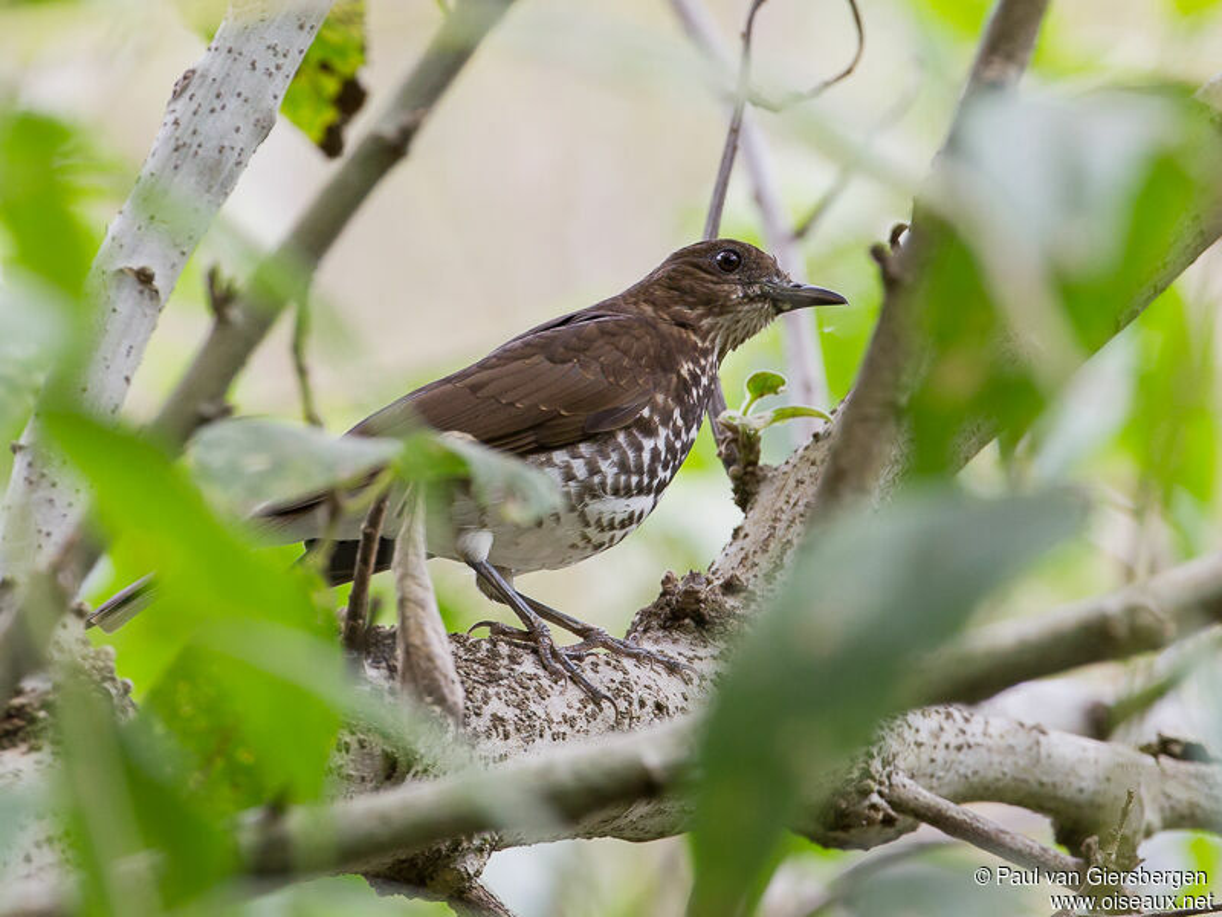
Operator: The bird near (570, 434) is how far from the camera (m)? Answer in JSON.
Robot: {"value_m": 0.500}
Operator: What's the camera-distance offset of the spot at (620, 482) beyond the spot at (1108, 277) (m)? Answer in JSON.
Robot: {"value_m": 0.275}
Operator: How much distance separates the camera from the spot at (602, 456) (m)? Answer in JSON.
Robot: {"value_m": 0.501}
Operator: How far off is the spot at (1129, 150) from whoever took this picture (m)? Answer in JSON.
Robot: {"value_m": 0.228}
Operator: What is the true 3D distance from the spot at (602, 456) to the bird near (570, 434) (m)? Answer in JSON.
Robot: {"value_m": 0.010}
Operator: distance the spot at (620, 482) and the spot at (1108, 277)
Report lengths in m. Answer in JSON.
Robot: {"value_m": 0.281}
